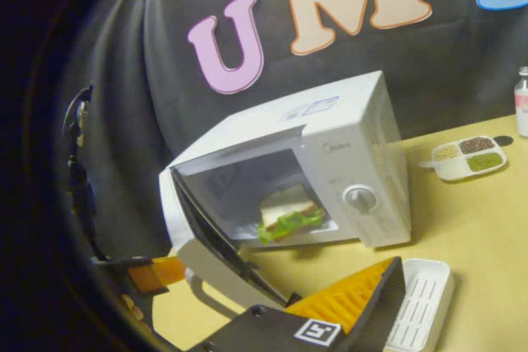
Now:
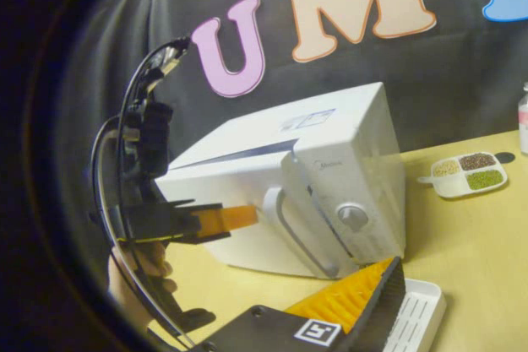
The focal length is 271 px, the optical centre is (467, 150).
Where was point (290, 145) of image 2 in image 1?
[297, 131]
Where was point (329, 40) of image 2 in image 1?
[327, 32]
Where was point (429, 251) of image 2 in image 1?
[435, 232]
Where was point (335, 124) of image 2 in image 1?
[341, 110]
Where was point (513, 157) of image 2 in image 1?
[511, 140]
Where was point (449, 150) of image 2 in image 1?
[448, 135]
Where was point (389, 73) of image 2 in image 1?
[387, 62]
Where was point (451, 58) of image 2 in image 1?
[447, 47]
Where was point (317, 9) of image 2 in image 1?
[314, 3]
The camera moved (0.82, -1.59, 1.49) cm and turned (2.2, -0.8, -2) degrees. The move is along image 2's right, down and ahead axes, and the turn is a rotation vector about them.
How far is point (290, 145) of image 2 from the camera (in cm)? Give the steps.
Same point in image 1: (297, 131)
Lens distortion: too large to triangulate
Depth: about 28.1 cm
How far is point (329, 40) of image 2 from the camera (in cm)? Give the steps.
Same point in image 1: (327, 32)
Lens distortion: too large to triangulate
Depth: about 52.1 cm
